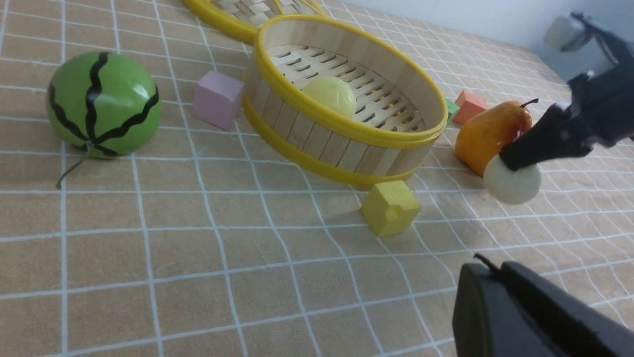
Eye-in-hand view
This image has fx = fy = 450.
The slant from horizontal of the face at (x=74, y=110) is 67°.
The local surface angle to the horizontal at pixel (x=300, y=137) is 88°.
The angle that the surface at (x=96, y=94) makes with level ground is 45°.
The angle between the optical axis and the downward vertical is 52°.
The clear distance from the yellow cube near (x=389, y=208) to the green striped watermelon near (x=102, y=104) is 18.3 centimeters.
